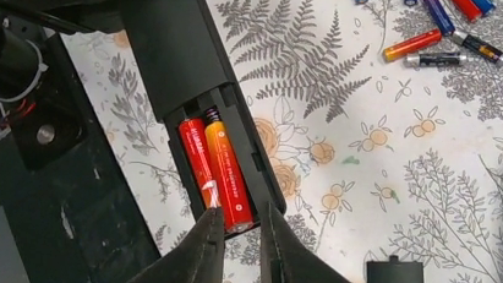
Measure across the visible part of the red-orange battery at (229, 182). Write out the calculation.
Physical size ~ 4.9 cm
Edge pixels: (214, 108), (240, 230)
Size in pixels = sqrt((240 - 214)**2 + (230 - 108)**2) = 125 px
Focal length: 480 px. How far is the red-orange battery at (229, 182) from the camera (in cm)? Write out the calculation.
Depth = focal length * physical size / size in pixels = 480 * 4.9 / 125 = 18.8 cm
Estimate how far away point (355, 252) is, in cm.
34.8
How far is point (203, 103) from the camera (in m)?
0.19
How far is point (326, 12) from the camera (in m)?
0.40
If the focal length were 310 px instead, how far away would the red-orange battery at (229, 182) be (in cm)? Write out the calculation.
Depth = focal length * physical size / size in pixels = 310 * 4.9 / 125 = 12.2 cm
